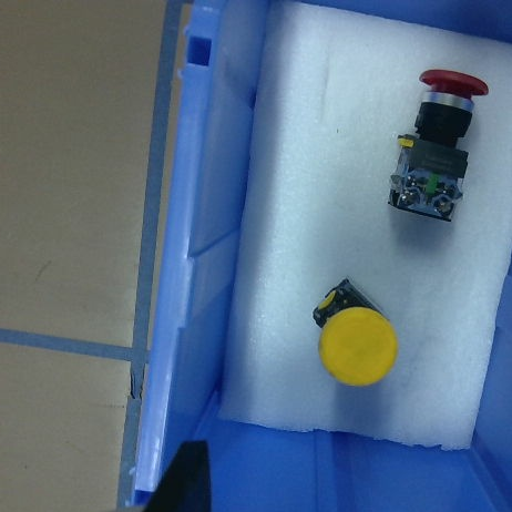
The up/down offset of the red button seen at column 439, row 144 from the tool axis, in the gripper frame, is 11 cm up.
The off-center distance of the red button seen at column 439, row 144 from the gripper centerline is 5 cm right.
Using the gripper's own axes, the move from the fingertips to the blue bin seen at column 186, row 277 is 7 cm left, 5 cm up and 6 cm forward.
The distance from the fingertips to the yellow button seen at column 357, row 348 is 9 cm.
